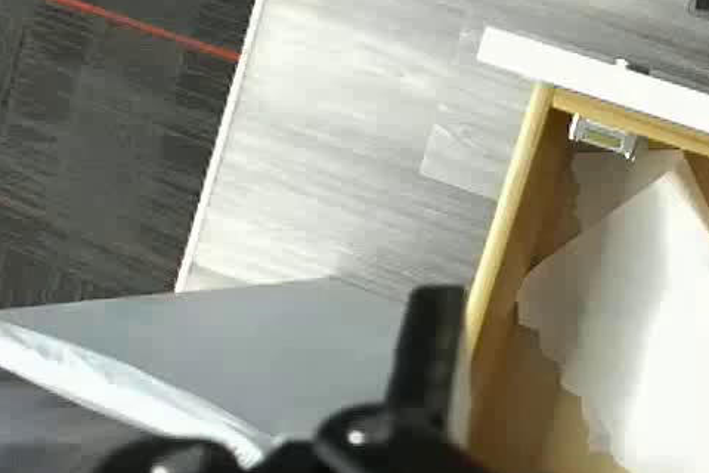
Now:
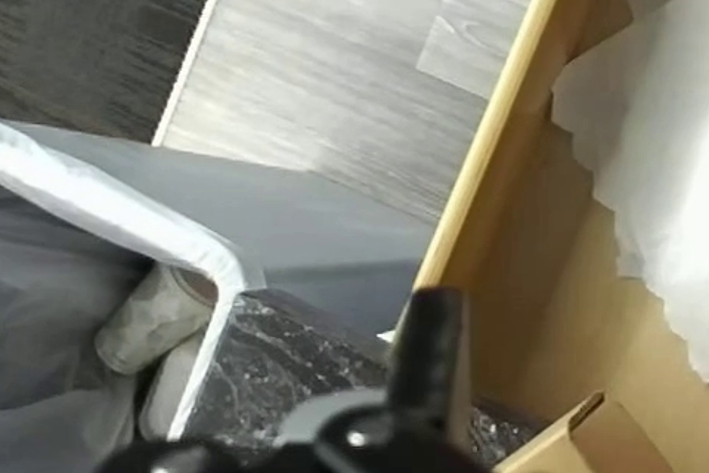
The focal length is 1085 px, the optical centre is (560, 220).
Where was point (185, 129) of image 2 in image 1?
[212, 245]
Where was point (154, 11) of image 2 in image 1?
[173, 138]
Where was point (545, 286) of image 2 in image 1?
[528, 463]
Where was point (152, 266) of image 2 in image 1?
hidden
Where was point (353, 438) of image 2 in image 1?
on the gripper
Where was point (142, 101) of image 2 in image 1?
[170, 223]
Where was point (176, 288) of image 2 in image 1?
hidden
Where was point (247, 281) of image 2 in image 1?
hidden
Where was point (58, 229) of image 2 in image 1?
hidden
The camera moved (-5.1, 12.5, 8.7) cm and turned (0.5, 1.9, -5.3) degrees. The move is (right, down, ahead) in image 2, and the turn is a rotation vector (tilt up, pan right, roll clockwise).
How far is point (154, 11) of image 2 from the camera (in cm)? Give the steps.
Match in image 1: (173, 138)
Lens distortion: small
Without the rotation = (173, 138) rotated by (-0.5, -1.9, 5.3) degrees = (141, 109)
Disparity in y = 109 - 11 = 98 px
Pixels from centre = 109 - 220 = -111 px
Depth = (focal length · move down - pixels from centre · move ahead) / disparity = (1085 · 12.5 - (-111) · 8.7) / 98 = (13562.5 - (-965.7)) / 98 = 14528.2 / 98 = 148.2 cm
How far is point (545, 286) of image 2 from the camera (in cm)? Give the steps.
Match in image 1: (528, 463)
Lens distortion: small
Without the rotation = (528, 463) rotated by (-0.5, -1.9, 5.3) degrees = (469, 468)
Disparity in y = 468 - 286 = 182 px
Pixels from centre = 468 - 220 = 248 px
Depth = (focal length · move down - pixels from centre · move ahead) / disparity = (1085 · 12.5 - 248 · 8.7) / 182 = (13562.5 - 2157.6) / 182 = 11404.9 / 182 = 62.7 cm
